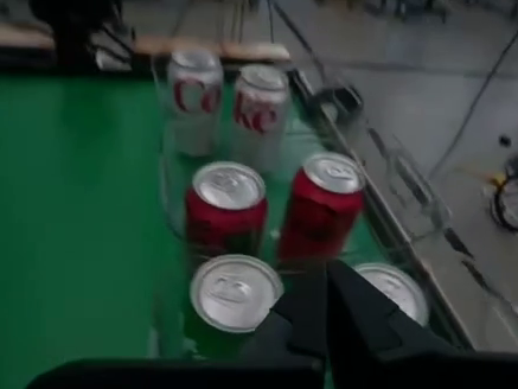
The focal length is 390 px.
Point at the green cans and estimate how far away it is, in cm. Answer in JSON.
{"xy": [235, 293], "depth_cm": 23.0}
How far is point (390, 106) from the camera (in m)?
2.79
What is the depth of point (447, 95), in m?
3.11
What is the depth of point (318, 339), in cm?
6.4
